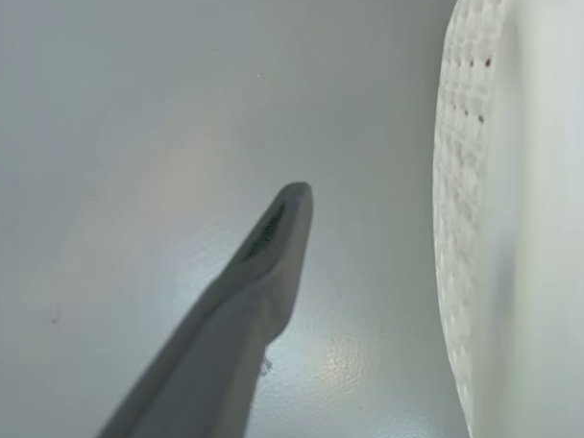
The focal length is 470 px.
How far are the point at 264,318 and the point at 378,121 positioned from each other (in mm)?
128

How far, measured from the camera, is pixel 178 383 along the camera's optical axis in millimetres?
69

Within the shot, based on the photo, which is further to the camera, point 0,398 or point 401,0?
point 0,398

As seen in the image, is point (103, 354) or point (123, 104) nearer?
point (123, 104)

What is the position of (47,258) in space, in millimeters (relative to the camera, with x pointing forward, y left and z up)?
(218, 100, -16)

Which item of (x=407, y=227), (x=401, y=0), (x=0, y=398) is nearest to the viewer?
(x=401, y=0)

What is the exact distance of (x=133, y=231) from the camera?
212mm

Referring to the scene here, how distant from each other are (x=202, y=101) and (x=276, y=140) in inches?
1.28

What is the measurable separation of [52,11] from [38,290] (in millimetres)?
115

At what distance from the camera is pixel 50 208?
8.29 inches

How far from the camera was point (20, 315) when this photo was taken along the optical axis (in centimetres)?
22.8

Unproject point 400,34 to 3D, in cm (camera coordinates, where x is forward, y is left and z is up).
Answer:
(17.8, -4.2, 7.4)

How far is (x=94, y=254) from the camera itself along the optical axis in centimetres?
21.6

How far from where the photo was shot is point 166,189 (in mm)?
206

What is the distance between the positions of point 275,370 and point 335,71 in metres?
0.142

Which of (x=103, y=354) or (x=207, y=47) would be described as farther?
(x=103, y=354)

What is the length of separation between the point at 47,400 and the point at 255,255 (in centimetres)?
19.8

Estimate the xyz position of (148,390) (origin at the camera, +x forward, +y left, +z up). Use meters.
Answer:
(0.069, 0.019, -0.023)

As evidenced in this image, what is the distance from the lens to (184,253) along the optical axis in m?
0.215

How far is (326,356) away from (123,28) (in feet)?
0.545

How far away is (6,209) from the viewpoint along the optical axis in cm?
21.1

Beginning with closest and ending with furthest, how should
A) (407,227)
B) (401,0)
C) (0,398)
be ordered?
(401,0)
(407,227)
(0,398)

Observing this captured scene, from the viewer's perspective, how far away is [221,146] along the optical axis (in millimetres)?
199
